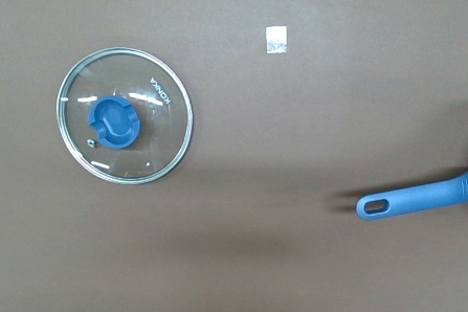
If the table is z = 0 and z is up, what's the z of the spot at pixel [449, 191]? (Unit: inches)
Approx. 3.4 inches.
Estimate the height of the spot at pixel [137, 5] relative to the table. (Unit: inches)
Approx. 0.0 inches.
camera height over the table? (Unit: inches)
Approx. 21.0 inches.
